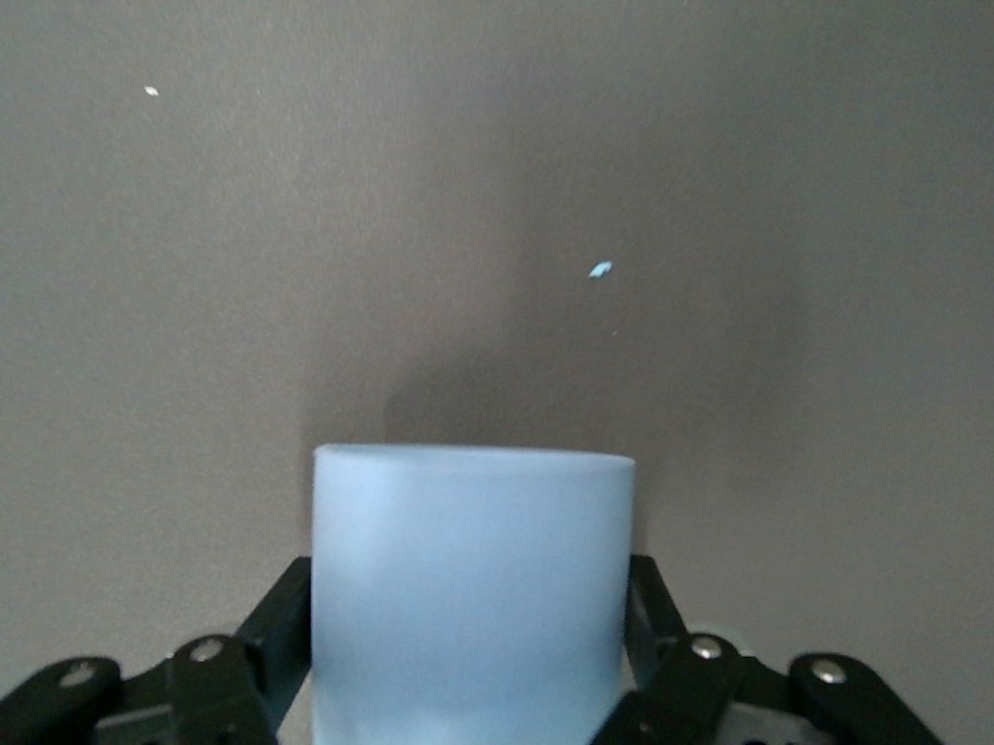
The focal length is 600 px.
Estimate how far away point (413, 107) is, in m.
0.192
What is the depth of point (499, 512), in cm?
11.0
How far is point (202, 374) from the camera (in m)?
0.180
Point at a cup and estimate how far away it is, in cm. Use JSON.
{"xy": [471, 565], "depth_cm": 11.0}
